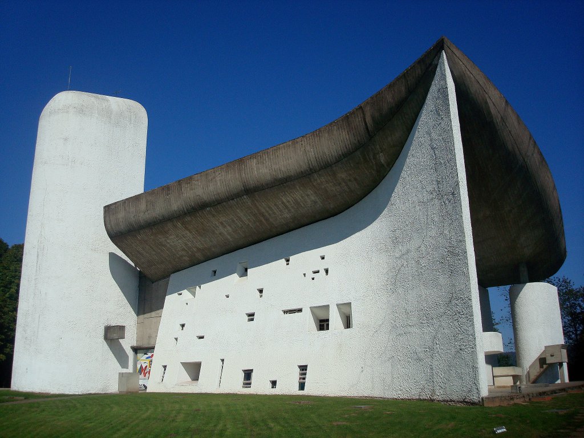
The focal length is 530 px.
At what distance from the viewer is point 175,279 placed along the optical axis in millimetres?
19859

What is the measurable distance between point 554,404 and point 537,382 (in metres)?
8.86

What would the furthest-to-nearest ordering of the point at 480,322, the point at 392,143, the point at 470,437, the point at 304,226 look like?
the point at 304,226, the point at 392,143, the point at 480,322, the point at 470,437

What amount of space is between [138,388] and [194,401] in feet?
24.7

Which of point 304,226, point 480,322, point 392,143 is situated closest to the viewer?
point 480,322

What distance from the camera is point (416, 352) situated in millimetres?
11188

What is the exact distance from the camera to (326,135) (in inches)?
546

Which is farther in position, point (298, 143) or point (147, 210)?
point (147, 210)

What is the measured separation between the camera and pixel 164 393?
55.5 feet

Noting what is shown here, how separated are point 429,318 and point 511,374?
19.5ft

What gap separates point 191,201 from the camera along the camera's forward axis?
55.1 ft

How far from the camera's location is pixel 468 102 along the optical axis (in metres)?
12.0

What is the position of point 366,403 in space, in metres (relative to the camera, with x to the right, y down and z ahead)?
(1.48, 3.63, 10.47)

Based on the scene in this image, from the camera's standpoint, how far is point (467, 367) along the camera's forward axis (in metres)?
9.84

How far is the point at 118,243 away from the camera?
19.4m

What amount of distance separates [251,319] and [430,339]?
278 inches

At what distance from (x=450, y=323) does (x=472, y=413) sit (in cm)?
225

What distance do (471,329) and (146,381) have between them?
13745mm

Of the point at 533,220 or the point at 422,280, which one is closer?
the point at 422,280

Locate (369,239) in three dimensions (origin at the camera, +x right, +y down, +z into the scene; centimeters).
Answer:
(203, 53, 1390)

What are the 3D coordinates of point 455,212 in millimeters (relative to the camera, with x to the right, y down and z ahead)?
(3289, -132, 10711)

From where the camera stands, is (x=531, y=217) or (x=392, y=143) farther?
(x=531, y=217)

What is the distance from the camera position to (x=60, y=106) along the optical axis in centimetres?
2100
